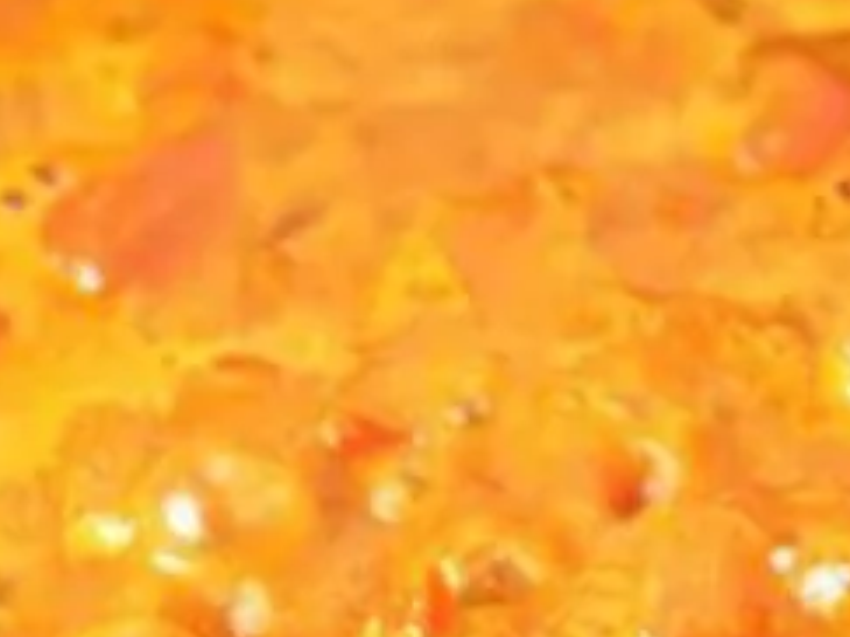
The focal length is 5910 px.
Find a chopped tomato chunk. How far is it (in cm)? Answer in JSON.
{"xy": [152, 215], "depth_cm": 71.7}
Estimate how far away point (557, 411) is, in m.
0.686
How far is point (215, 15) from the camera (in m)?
0.746
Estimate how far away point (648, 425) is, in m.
0.683
